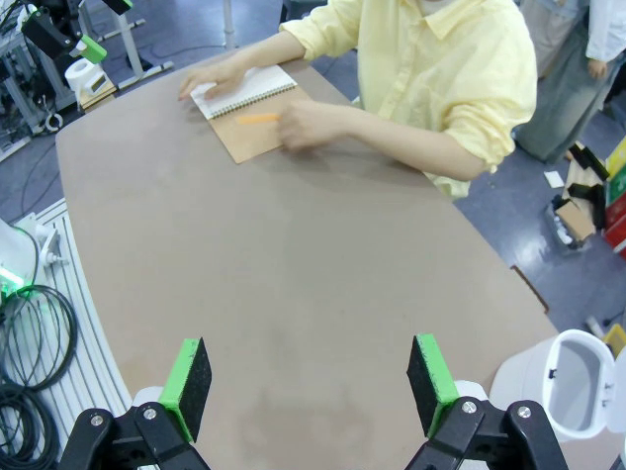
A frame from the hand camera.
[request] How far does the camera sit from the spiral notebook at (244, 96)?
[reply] 70 centimetres.
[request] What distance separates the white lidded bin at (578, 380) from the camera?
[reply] 38 centimetres from the camera.
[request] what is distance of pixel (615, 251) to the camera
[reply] Its depth is about 163 centimetres.
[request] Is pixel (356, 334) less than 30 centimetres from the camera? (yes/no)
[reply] No.
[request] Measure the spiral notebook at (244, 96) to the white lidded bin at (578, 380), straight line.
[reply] Roughly 78 centimetres in a straight line.
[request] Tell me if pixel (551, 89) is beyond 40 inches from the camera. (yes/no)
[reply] Yes.
